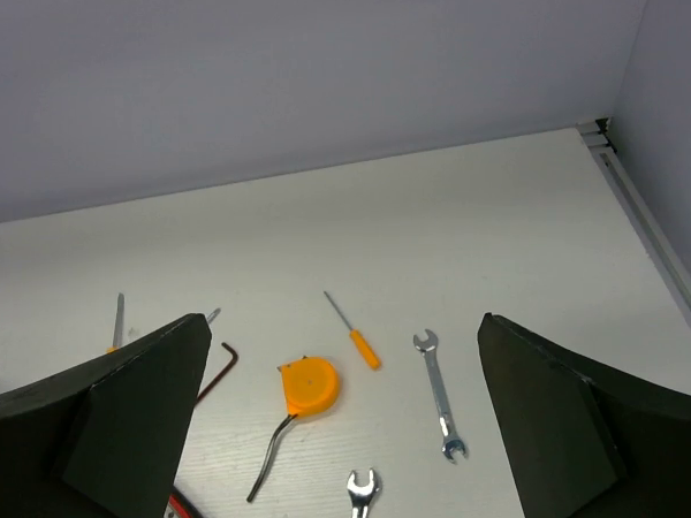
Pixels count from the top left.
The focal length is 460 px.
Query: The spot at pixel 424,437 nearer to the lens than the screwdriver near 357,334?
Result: Yes.
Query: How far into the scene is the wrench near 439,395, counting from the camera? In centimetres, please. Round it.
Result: About 44 cm.
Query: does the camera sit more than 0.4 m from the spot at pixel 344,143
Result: Yes.
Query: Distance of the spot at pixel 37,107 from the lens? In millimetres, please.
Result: About 632 mm.
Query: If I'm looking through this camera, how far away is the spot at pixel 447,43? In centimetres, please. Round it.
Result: About 58 cm.
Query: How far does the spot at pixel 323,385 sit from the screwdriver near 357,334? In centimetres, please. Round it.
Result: About 7 cm.
